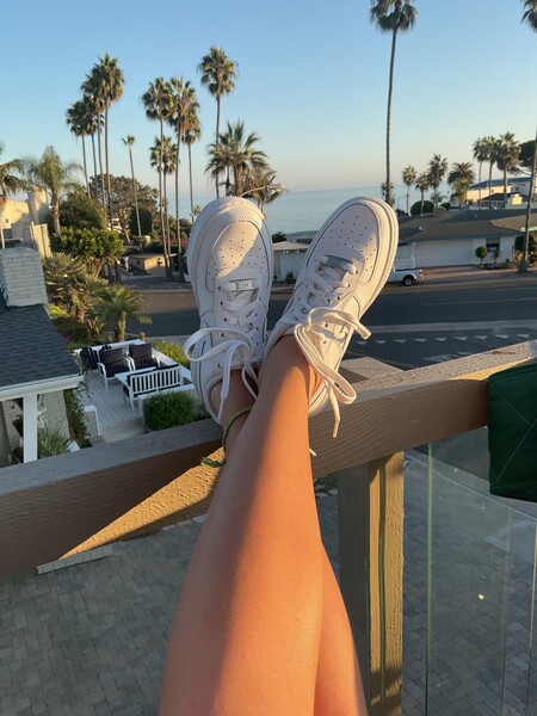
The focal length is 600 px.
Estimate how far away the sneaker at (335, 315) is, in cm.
70.8
